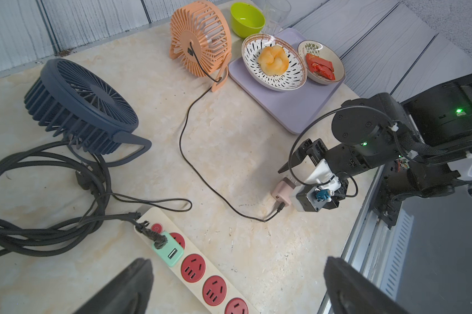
> which way to nudge the arm for the power strip seen at [194, 269], left or right
Left
> Guess how far the power strip seen at [194, 269] is from the lens.
Approx. 28.1 centimetres
